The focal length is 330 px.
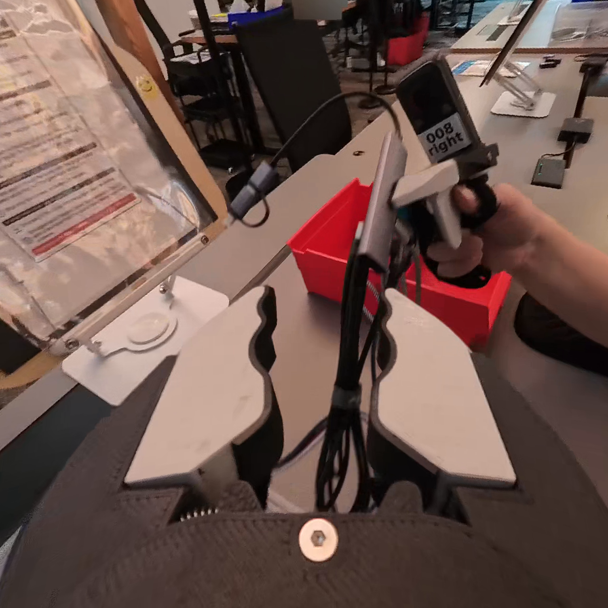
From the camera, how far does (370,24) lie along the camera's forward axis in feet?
11.155

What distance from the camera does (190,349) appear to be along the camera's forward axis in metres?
0.096

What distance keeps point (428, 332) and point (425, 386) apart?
2.4cm

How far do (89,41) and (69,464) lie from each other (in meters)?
0.450

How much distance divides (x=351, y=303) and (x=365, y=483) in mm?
168

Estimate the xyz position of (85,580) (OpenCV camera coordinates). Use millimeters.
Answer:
(-32, 42, 50)

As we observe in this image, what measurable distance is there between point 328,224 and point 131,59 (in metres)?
0.319

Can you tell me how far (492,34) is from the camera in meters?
1.637

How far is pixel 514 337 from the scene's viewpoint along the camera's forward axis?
42.9 centimetres

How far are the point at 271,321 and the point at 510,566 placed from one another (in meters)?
0.095

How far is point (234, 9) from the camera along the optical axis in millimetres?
2044

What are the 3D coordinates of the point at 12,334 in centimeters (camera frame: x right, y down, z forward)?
(-26.9, 3.0, 32.7)

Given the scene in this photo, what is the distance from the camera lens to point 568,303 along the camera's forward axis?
12.43 inches

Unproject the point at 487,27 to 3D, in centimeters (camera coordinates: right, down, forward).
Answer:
(102.4, -152.0, 176.8)

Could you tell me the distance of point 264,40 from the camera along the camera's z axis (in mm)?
915

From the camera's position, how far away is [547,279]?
306 millimetres

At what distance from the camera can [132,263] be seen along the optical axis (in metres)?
0.397

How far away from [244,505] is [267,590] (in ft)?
0.047
